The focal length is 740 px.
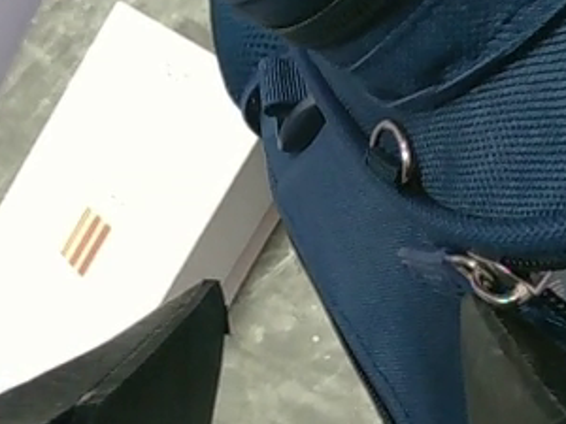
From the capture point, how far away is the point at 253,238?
1.257 ft

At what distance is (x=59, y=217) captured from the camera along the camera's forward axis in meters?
0.429

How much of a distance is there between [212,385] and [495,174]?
0.066 meters

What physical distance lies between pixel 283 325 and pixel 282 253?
0.037 meters

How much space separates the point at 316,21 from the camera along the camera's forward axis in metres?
0.126

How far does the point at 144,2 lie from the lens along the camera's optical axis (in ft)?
1.649

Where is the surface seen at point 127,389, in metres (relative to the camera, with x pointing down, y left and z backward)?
(0.022, 0.019, -0.095)

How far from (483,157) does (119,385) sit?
6.7cm

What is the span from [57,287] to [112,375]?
0.331 metres

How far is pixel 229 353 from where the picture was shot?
0.386 meters

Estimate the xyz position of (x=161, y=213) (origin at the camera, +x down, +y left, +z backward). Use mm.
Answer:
(1, 60, -381)

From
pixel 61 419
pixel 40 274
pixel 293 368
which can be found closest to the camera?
pixel 61 419

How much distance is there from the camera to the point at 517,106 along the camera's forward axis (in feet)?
0.371

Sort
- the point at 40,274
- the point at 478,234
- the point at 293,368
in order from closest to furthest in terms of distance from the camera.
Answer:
1. the point at 478,234
2. the point at 293,368
3. the point at 40,274

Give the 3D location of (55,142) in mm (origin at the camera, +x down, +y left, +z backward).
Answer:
(-41, 132, -451)

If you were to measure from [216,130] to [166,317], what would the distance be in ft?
0.836

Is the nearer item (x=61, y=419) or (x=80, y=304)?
(x=61, y=419)

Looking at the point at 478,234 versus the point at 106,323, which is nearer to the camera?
the point at 478,234

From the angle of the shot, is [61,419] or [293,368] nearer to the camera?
[61,419]

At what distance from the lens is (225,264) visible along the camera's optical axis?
37.9cm

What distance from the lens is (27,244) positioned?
17.31 inches

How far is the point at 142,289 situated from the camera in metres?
0.375
